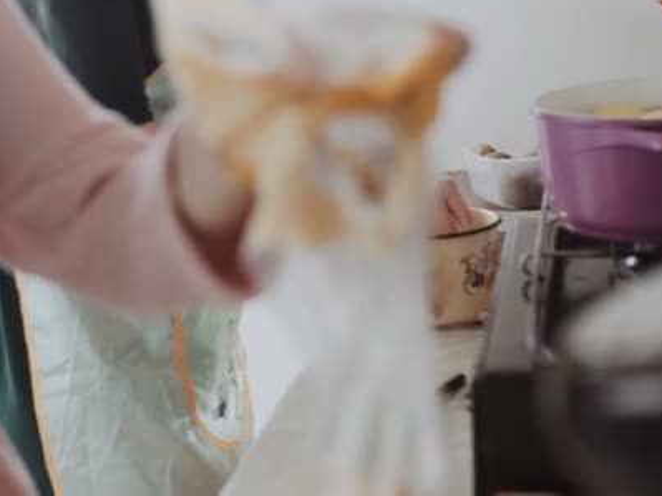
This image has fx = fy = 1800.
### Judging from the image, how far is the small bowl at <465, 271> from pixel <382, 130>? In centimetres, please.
The estimated distance from pixel <382, 130> to the small bowl at <465, 271> is 75.8 cm.

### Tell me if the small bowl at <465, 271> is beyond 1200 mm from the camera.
Yes.

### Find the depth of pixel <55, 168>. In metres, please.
Pixel <55, 168> is at a depth of 1.255 m.

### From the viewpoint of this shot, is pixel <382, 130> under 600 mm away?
No.

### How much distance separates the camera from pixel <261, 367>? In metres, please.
Pixel <261, 367> appears at a camera distance of 2.592 m.

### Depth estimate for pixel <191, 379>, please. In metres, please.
Relative to the camera, pixel <191, 379> sits at a depth of 2.021 m.

